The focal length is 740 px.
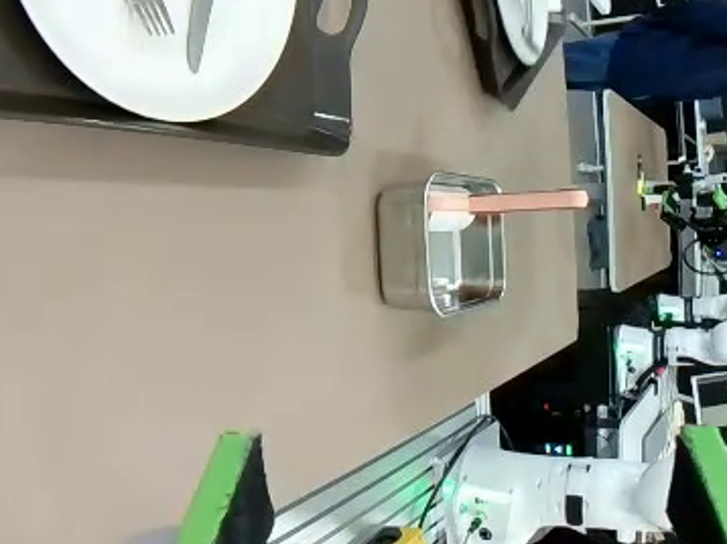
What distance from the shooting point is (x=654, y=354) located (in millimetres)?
2094

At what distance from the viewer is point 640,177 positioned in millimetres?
2360

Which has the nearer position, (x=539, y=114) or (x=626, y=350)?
(x=539, y=114)

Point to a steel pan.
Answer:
[439, 248]

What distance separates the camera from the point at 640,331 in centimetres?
213.4

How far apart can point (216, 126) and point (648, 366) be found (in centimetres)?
196.0

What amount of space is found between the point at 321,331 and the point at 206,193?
0.532ft

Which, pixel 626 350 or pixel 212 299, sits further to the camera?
pixel 626 350

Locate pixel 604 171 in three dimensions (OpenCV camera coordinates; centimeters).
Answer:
(68.2, -28.6, 201.0)

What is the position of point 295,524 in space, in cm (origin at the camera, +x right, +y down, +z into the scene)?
(-7.9, 27.5, 77.3)

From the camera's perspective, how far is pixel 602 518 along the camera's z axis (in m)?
1.008

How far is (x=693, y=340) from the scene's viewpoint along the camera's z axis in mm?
2014

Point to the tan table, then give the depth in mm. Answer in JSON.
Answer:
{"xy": [118, 313], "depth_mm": 406}

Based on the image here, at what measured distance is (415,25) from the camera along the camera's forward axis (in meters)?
0.726

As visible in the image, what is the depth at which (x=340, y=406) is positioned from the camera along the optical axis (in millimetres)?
596

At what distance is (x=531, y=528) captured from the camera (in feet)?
3.539

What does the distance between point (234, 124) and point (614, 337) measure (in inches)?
69.50

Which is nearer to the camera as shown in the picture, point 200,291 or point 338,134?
point 200,291

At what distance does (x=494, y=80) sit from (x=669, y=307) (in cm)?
215.4
